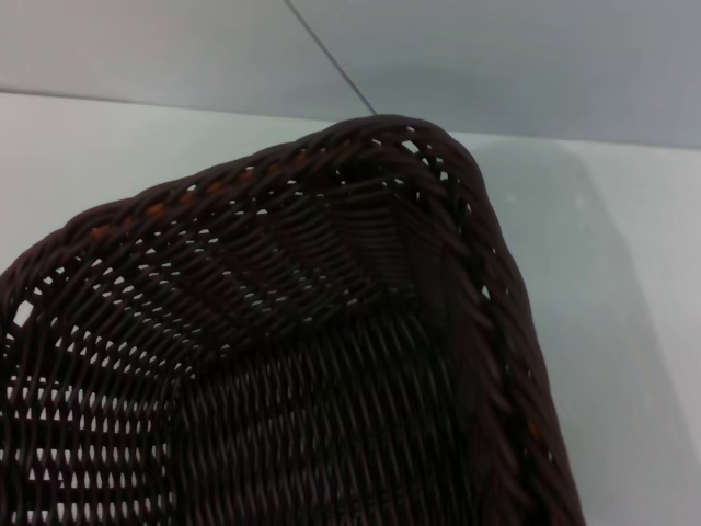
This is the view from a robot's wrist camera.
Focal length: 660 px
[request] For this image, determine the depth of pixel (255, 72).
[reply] Roughly 12.5 inches
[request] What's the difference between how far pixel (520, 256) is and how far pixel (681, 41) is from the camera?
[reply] Roughly 3.2 inches
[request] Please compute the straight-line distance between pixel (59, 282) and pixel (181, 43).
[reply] Roughly 5.1 inches
